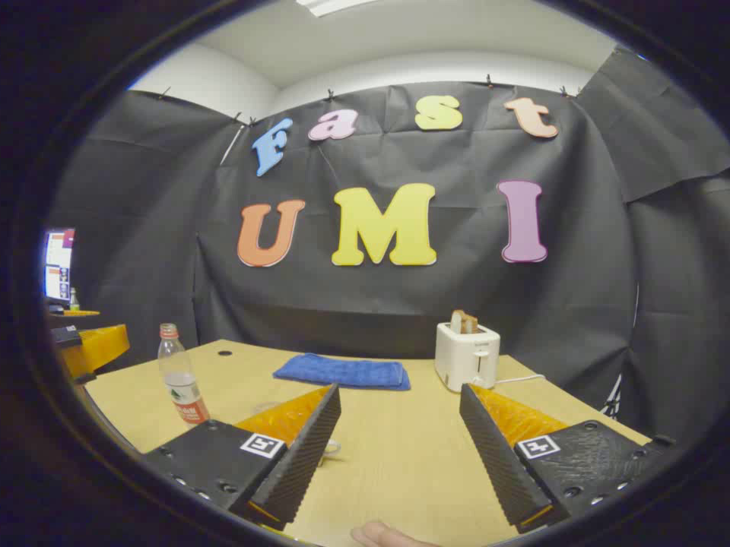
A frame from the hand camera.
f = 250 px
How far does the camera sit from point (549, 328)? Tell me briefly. From the lens, point (549, 328) is about 62.6 cm away.
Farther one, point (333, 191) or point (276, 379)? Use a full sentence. In terms of distance to the camera, between point (333, 191) and point (276, 379) the larger belongs to point (333, 191).
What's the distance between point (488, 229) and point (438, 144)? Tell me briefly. Between point (488, 229) and point (438, 144), the distance is 39.4 cm.
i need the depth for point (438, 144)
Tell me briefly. Point (438, 144) appears at a camera distance of 75.6 cm.
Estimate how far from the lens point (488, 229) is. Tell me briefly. The distance between the lens and point (488, 229) is 67.7 cm.
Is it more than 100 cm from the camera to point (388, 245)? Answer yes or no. No.
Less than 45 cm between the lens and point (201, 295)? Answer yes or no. No.
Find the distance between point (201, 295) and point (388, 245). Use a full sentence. The real-world distance between point (201, 295) and point (388, 245) is approximately 76.1 cm.
